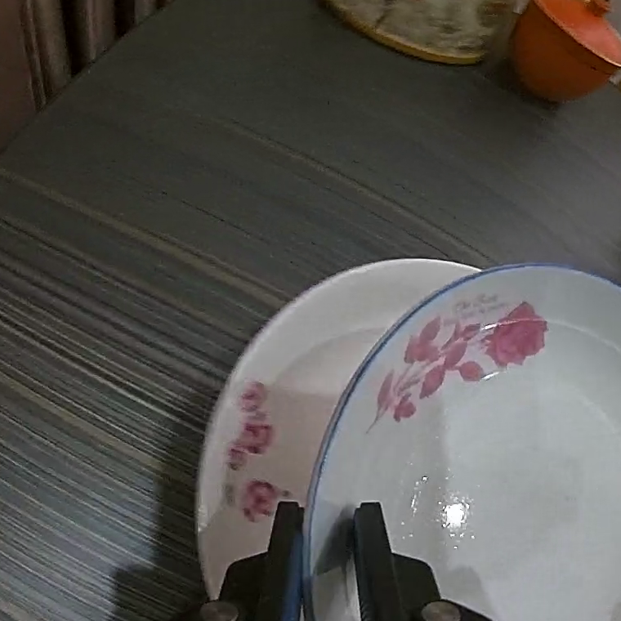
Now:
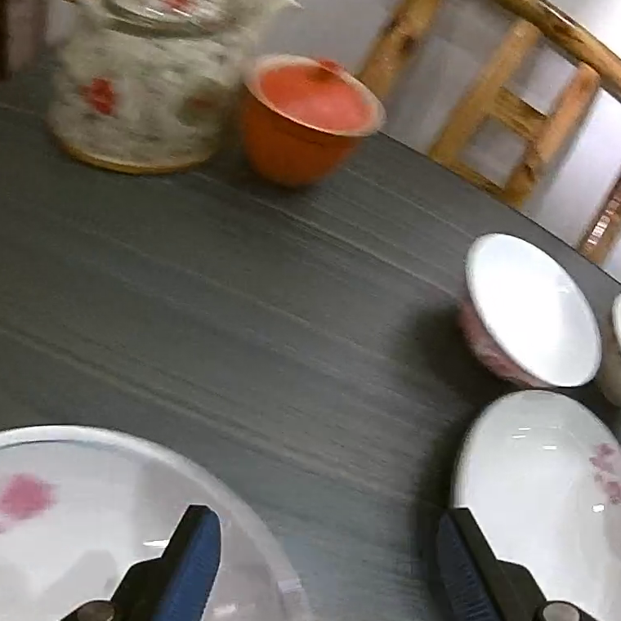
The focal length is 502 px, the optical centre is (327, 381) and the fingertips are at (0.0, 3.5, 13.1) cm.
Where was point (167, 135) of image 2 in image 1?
[464, 29]
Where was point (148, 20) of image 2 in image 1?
out of view
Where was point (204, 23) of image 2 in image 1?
out of view
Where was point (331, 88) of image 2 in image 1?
[601, 22]
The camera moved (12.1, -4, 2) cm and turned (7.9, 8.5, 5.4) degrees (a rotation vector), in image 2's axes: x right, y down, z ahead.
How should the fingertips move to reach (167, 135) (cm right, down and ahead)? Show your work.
In image 1: (464, 29)
Lens distortion: too large to triangulate
Depth by eye ≈ 26.6 cm
Right of the camera ≈ -9.6 cm
Down from the camera ≈ -14.8 cm
Offset = (right, down, depth) - fingertips = (-9.6, -14.8, 26.6) - (0.0, 3.5, 13.1) = (-9.6, -18.3, 13.5) cm
Between the fingers? no
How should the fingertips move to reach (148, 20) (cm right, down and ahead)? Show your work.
In image 1: out of view, so can't triangulate
Depth by eye ≈ 21.0 cm
Right of the camera ≈ -9.8 cm
Down from the camera ≈ -19.8 cm
Offset = (right, down, depth) - fingertips = (-9.8, -19.8, 21.0) - (0.0, 3.5, 13.1) = (-9.8, -23.3, 7.9) cm
Between the fingers? no
